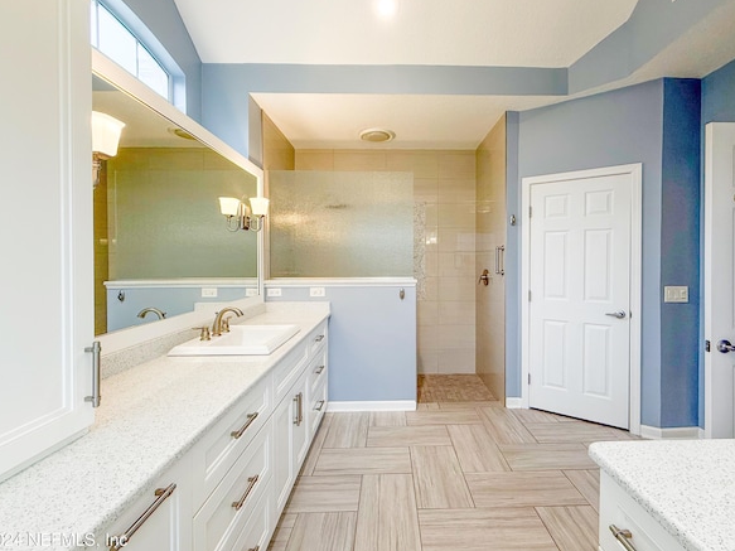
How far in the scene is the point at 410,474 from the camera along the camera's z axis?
2.07 meters

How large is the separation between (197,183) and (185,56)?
117 centimetres

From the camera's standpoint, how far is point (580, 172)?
2561mm

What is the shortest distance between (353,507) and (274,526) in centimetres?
45

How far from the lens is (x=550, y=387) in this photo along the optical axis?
281 centimetres

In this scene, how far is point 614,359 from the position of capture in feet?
8.28

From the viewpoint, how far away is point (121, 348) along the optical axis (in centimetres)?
141

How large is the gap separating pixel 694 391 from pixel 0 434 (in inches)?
139

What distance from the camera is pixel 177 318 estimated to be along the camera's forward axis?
174cm

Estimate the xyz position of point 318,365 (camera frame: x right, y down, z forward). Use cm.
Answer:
(-37, 67, 255)

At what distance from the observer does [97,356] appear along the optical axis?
0.90 metres

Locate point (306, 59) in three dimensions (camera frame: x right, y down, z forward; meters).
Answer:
(-0.46, -1.65, 2.50)

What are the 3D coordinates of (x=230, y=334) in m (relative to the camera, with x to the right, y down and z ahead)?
(-0.81, 0.35, 2.01)

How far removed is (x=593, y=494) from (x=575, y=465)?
26 cm

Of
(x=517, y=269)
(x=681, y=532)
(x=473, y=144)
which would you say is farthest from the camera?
(x=473, y=144)

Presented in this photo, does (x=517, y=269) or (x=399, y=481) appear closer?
(x=399, y=481)

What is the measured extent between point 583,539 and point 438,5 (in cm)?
311

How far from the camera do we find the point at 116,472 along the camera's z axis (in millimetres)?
752

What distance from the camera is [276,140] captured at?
3179 mm

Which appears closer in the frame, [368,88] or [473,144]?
[368,88]

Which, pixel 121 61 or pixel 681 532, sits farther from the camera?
pixel 121 61

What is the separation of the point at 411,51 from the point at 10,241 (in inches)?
101

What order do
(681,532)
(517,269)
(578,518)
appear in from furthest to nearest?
(517,269) > (578,518) > (681,532)
